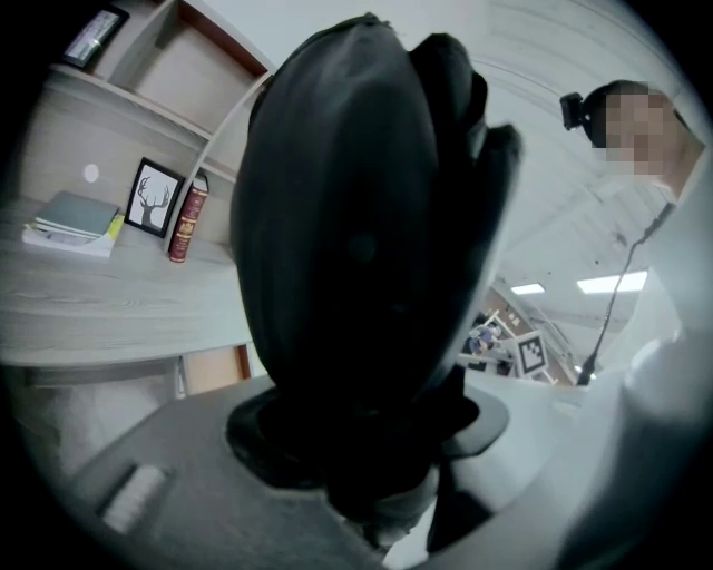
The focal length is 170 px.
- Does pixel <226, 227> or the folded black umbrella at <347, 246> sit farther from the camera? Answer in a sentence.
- Of pixel <226, 227> and the folded black umbrella at <347, 246>, the camera is farther from pixel <226, 227>.
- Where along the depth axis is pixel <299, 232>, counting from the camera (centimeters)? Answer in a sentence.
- The camera sees pixel <299, 232> at a depth of 6.1 cm.
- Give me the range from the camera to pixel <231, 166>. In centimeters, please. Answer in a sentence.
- In this image, the depth of pixel <231, 166> is roughly 39.7 cm.
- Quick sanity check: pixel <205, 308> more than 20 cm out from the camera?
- Yes.
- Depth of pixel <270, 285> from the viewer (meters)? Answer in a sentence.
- From where the picture was taken, pixel <270, 285> is about 0.066 m away.
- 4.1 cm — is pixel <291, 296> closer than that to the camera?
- No.
